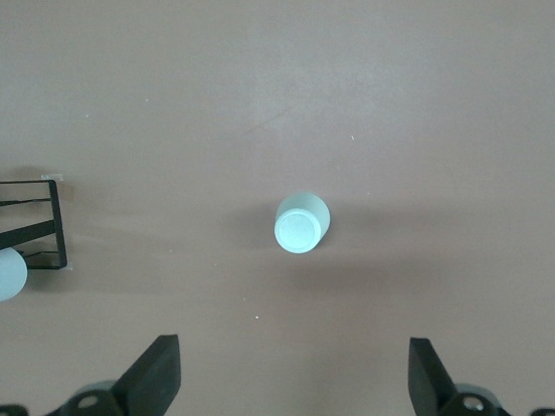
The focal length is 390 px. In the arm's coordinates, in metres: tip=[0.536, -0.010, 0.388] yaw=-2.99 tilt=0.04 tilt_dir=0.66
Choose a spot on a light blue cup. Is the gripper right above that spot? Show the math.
Light blue cup: pixel (303, 221)
Where the gripper would land: (323, 215)
Gap right in the image ≈ -0.023 m
Gap up in the image ≈ -0.002 m
Image right, in the arm's axes = (cos(yaw), sin(yaw)) = (cos(-2.99), sin(-2.99)) = (-0.989, -0.151)
Image up, in the arm's axes = (-sin(yaw), cos(yaw)) = (0.151, -0.989)
Move = gap right · image right + gap up · image up = -0.023 · (-0.989, -0.151) + (-0.002) · (0.151, -0.989) = (0.022, 0.005) m
New position = tip + move = (0.536, -0.010) + (0.022, 0.005) = (0.558, -0.005) m
Length of the move = √(0.022² + 0.005²) = 0.023 m
Lined up (within 0.02 m)? 0.023 ≥ 0.02, so no
